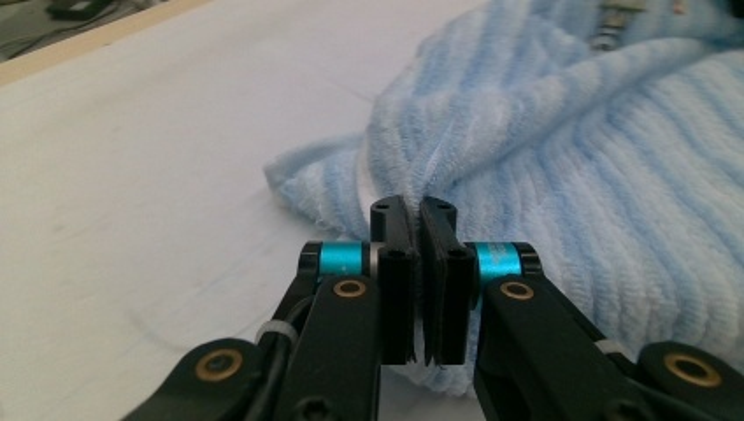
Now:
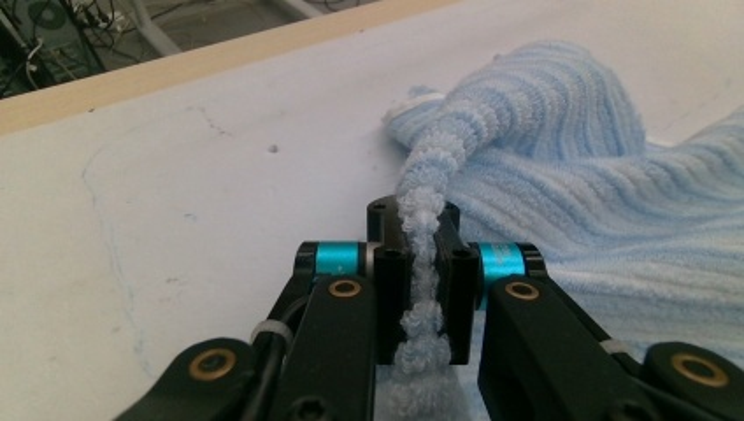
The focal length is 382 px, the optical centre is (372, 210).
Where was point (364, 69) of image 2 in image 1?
[93, 94]
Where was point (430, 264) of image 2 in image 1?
moved
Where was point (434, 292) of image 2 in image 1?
moved
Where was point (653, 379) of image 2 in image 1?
on the gripper
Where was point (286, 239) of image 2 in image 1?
out of view
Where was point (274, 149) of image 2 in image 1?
out of view
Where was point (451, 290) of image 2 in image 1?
on the gripper
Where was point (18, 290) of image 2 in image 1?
out of view
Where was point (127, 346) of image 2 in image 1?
out of view
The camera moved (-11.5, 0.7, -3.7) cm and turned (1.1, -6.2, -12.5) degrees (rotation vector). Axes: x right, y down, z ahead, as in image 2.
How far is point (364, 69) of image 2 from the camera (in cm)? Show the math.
Same point in image 1: (93, 94)
Lens distortion: small
Without the rotation = (93, 94) rotated by (-1.1, 6.2, 12.5) degrees = (181, 60)
Disparity in x = 181 - 364 = -183 px
Pixels from centre = 181 - 372 = -191 px
Depth = (focal length · move right - pixels from centre · move ahead) / disparity = (382 · (-11.5) - (-191) · (-3.7)) / (-183) = (-4393 - 706.7) / (-183) = -5099.7 / (-183) = 27.9 cm
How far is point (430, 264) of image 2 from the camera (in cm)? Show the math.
Same point in image 1: it moved, so can't triangulate
Estimated depth ≈ 9.3 cm
